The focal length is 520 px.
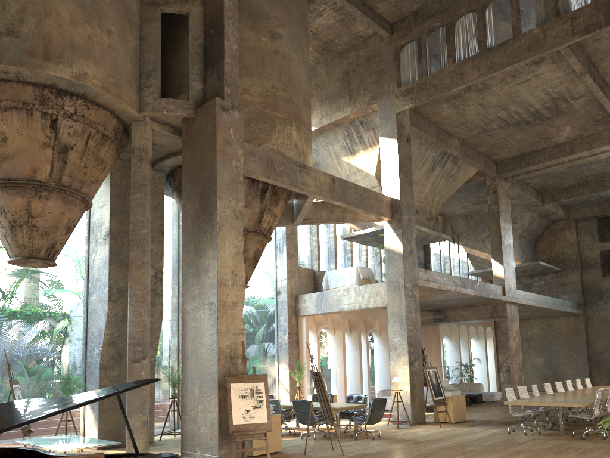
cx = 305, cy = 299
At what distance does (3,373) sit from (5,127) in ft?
121

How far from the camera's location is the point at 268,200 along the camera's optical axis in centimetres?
1253

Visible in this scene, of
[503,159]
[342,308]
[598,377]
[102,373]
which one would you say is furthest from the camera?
[598,377]

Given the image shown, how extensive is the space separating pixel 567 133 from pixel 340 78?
814 centimetres

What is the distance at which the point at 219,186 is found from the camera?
363 inches

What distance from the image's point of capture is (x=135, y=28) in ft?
31.8

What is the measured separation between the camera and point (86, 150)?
940 cm

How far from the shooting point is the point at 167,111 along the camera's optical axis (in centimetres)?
965

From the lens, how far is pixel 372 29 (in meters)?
15.6

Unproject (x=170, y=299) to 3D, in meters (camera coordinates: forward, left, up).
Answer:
(49.14, 12.67, 0.07)

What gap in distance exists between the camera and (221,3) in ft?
32.2

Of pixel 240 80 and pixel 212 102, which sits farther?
pixel 240 80

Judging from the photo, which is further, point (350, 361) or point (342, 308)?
point (350, 361)

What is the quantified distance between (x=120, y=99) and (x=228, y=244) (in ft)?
10.3

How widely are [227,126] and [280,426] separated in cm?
573

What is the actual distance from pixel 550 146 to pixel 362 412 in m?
13.4

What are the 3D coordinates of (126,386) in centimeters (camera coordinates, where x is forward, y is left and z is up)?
(231, 79, -38)

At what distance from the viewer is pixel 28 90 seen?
8544 millimetres

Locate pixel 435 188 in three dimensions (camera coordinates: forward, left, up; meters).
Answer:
(19.72, -4.93, 4.18)

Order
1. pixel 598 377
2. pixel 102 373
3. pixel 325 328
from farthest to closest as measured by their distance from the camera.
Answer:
pixel 325 328, pixel 598 377, pixel 102 373

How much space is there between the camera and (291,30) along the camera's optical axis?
12.6m

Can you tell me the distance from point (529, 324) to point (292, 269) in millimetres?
16325

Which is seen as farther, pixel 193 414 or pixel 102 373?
pixel 102 373
